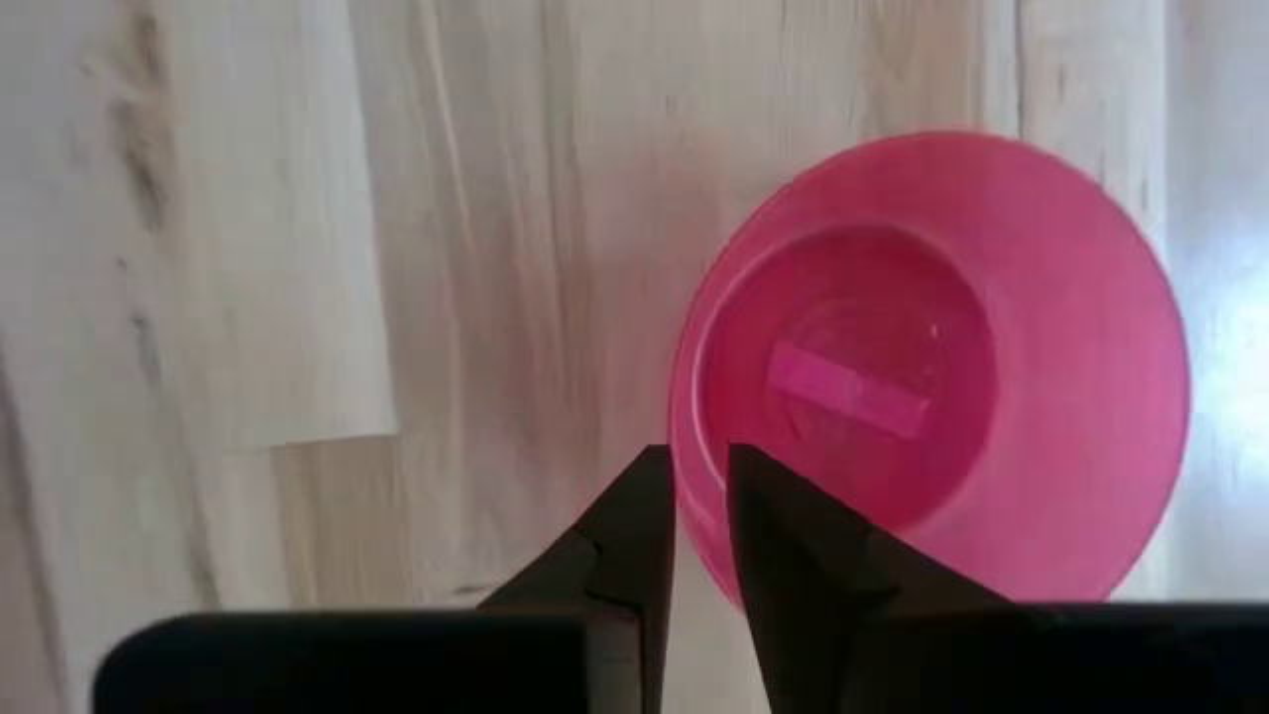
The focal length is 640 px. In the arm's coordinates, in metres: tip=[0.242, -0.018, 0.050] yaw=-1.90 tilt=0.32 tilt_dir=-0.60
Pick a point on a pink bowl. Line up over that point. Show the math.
Pink bowl: pixel (932, 354)
Going straight down, the gripper lands at: (658, 415)
Gap right in the image ~ 0.072 m
Gap up in the image ~ 0.017 m
Image right, in the arm's axes = (cos(yaw), sin(yaw)) = (cos(-1.90), sin(-1.90)) = (-0.323, -0.946)
Image up, in the arm's axes = (-sin(yaw), cos(yaw)) = (0.946, -0.323)
Move = gap right * image right + gap up * image up = 0.072 * (-0.323, -0.946) + 0.017 * (0.946, -0.323) = (-0.007, -0.074) m
New position = tip + move = (0.242, -0.018) + (-0.007, -0.074) = (0.235, -0.092) m
Length of the move = sqrt((-0.007)**2 + (-0.074)**2) = 0.074 m
Already lined up (within 0.02 m)? 0.074 >= 0.02, so no
